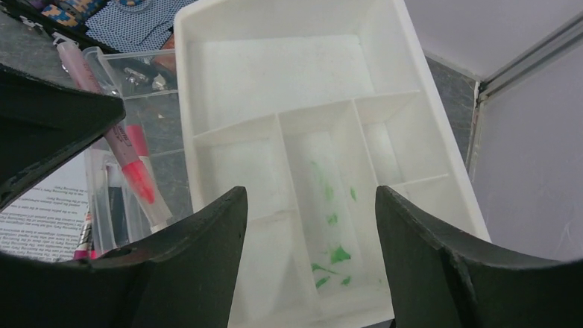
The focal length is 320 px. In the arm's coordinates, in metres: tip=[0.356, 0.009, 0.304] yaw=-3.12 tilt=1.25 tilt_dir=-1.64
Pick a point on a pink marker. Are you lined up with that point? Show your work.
Pink marker: pixel (137, 176)
Going straight down, the gripper lands at: (290, 211)
Offset right in the picture: about -0.090 m
Offset up in the picture: about 0.017 m
Picture right, in the arm's axes = (cos(yaw), sin(yaw)) = (cos(-3.12), sin(-3.12)) = (-1.000, -0.022)
Picture up, in the arm's axes = (-sin(yaw), cos(yaw)) = (0.022, -1.000)
Move = offset right * picture right + offset up * picture up = -0.090 * (-1.000, -0.022) + 0.017 * (0.022, -1.000) = (0.090, -0.015) m
New position = tip + move = (0.356, 0.009) + (0.090, -0.015) = (0.446, -0.006) m
Distance to move = sqrt(0.090^2 + (-0.015)^2) = 0.091 m
Lined up (within 0.02 m)? 0.091 >= 0.02, so no
